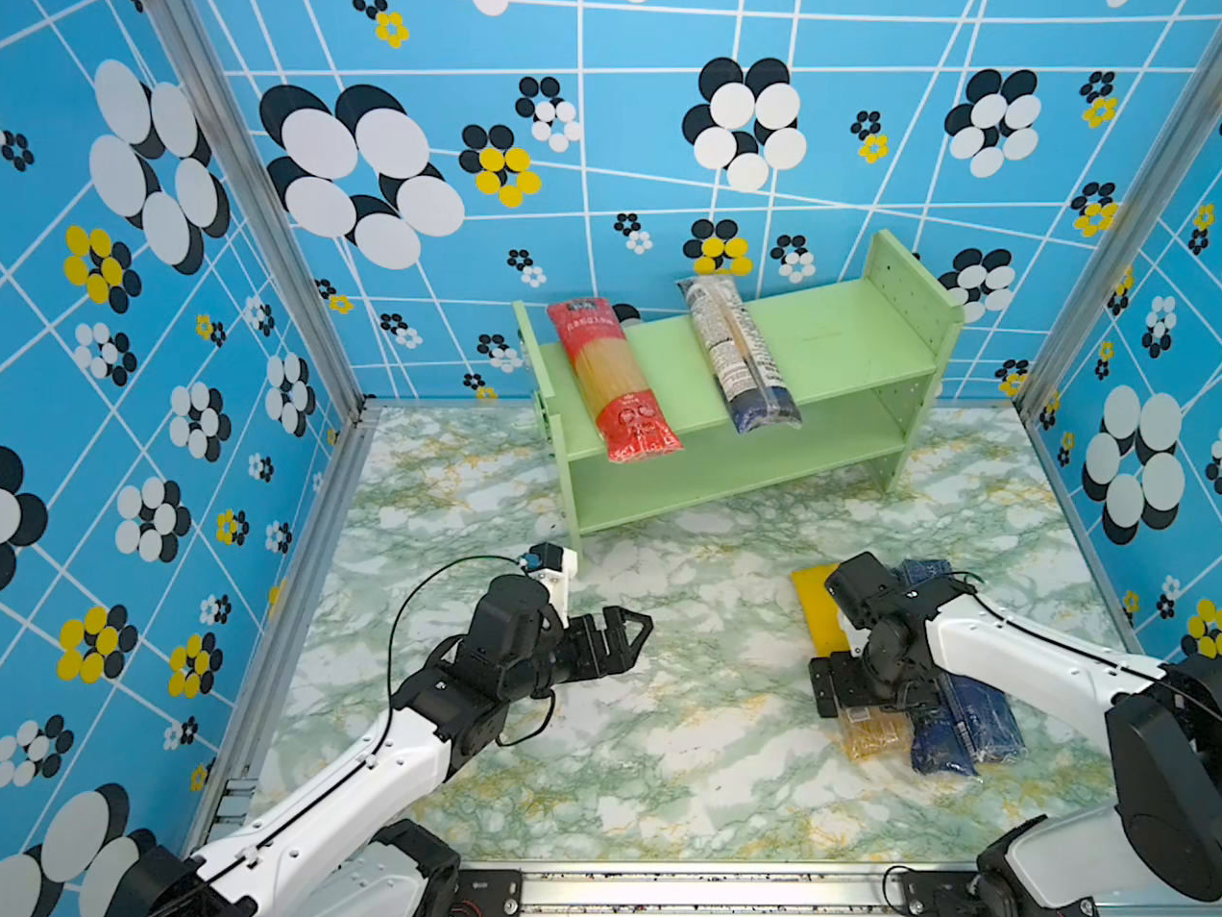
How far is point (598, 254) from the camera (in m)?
1.05
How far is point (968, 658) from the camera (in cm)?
59.8
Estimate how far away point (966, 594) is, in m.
0.64
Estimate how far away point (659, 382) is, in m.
0.86
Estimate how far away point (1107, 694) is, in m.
0.48
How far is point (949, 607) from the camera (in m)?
0.63
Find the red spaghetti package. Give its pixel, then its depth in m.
(635, 422), 0.768 m
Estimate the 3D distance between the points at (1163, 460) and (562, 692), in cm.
86.2
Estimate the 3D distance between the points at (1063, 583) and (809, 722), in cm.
43.5
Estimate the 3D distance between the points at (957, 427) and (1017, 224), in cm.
33.5
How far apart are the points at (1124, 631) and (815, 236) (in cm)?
71.8
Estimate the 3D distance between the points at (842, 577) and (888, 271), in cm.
44.5
